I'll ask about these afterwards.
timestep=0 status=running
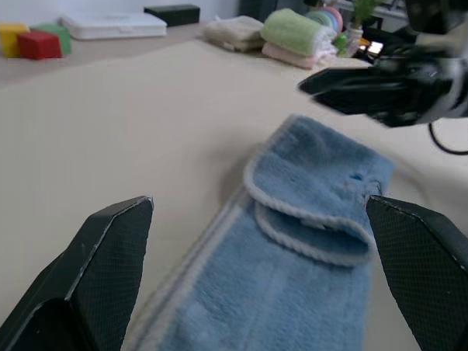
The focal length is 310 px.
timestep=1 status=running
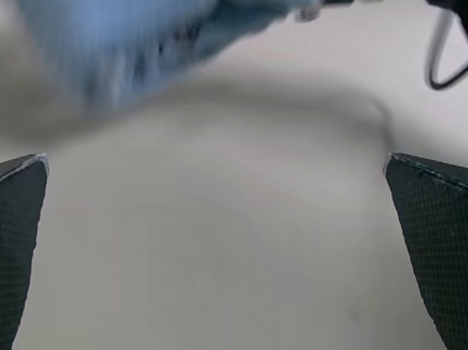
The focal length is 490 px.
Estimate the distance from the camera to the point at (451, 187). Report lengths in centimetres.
It's 8.3 centimeters away.
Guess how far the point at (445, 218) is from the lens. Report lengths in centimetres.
The depth is 8.6 centimeters.
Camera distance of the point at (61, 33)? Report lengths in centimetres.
Around 21.1 centimeters.
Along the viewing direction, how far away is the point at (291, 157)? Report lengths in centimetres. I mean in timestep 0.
29.3 centimeters from the camera.
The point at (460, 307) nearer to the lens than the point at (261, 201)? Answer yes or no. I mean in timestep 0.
yes
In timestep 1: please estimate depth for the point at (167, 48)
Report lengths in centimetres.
Looks like 24.0 centimeters.
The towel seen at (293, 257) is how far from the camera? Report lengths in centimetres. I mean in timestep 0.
The camera is 21.7 centimeters from the towel seen at (293, 257).
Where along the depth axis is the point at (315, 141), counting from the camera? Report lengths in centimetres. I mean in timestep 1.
30.5 centimeters from the camera.
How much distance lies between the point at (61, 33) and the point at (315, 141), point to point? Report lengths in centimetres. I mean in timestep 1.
approx 16.4 centimeters
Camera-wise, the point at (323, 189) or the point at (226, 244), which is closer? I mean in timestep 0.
The closer one is the point at (226, 244).
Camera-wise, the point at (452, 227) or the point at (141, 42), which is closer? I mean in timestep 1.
That's the point at (452, 227).
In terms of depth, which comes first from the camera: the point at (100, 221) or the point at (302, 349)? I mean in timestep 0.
The point at (100, 221) is closer to the camera.
